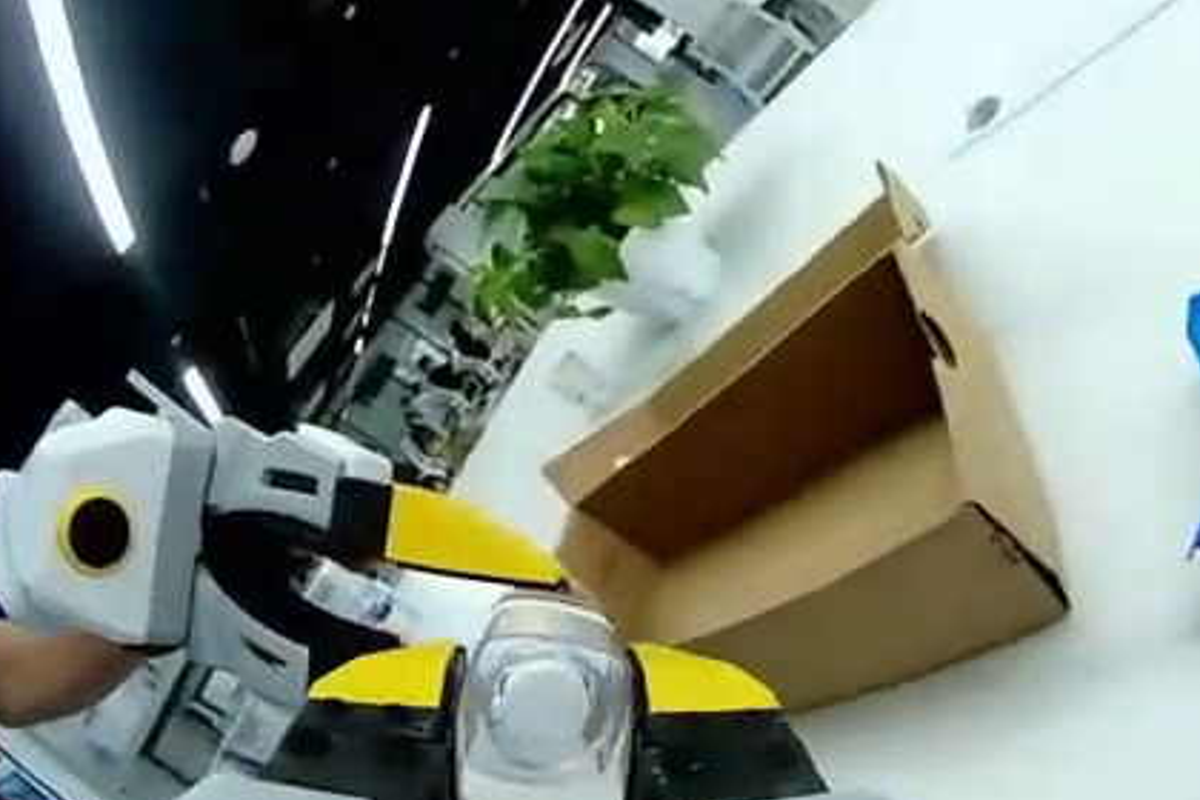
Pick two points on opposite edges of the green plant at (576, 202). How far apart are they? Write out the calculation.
Actual size: about 15.7 cm
Edge pixels: (517, 155), (622, 239)
Size in the image = sqrt((622 - 517)^2 + (239 - 155)^2) = 134 px
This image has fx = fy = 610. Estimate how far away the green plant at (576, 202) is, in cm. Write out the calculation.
Depth = focal length * actual size / size in the image = 610 * 15.7 / 134 = 71.5 cm
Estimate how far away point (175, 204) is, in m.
2.678
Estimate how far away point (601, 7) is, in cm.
494.7
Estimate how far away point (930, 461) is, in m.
0.256
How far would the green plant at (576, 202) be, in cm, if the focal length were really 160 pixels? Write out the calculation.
Depth = focal length * actual size / size in the image = 160 * 15.7 / 134 = 18.7 cm
